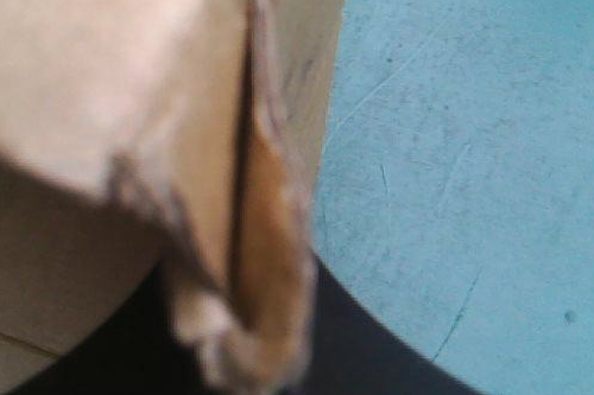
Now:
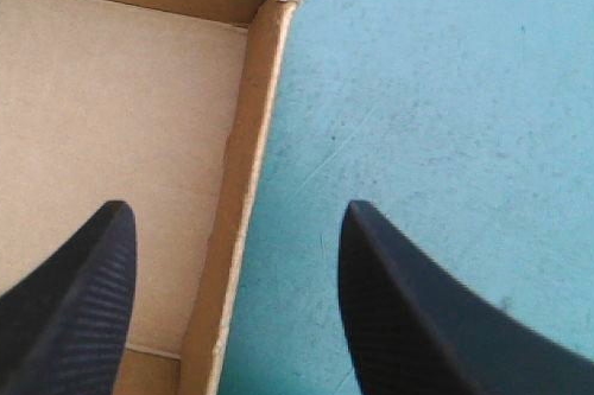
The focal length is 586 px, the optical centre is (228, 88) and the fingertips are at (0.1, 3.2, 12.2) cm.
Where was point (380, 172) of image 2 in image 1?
[452, 96]
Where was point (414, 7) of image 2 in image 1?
out of view
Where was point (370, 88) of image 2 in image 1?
[429, 11]
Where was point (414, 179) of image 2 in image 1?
[495, 105]
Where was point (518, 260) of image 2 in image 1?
out of view
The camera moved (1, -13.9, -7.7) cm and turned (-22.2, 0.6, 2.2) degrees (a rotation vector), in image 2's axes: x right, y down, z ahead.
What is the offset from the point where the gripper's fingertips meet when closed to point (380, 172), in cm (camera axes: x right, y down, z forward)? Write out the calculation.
Same point in image 1: (452, 96)
Lens distortion: small
Without the rotation = (452, 96) rotated by (22.2, -0.6, -2.2) degrees = (457, -151)
Shift in y = -151 - 172 = -323 px
Pixels from centre = -151 - 88 = -239 px
Depth = (focal length * move down - pixels from centre * move ahead) / shift = (586 * (-13.9) - (-239) * (-7.7)) / (-323) = (-8145.4 - 1840.3) / (-323) = -9985.7 / (-323) = 30.9 cm
Right of the camera = (x - centre x) * depth / focal length = (380 - 228) * 30.9 / 586 = 8.0 cm
Down from the camera = (y - centre y) * depth / focal length = (172 - 88) * 30.9 / 586 = 4.4 cm
Offset = (right, down, depth) - fingertips = (8.0, 4.4, 30.9) - (0.1, 3.2, 12.2) = (7.9, 1.2, 18.7) cm
Would the fingertips close on that exact spot? no
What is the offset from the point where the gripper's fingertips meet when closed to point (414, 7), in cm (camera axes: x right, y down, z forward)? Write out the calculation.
Same point in image 1: out of view, so can't triangulate
Depth by eye ≈ 31.9 cm
Right of the camera = (x - centre x) * depth / focal length = (414 - 228) * 31.9 / 586 = 10.1 cm
Down from the camera = (y - centre y) * depth / focal length = (7 - 88) * 31.9 / 586 = -4.4 cm
Offset = (right, down, depth) - fingertips = (10.1, -4.4, 31.9) - (0.1, 3.2, 12.2) = (10.0, -7.6, 19.7) cm
Would the fingertips close on that exact spot? no
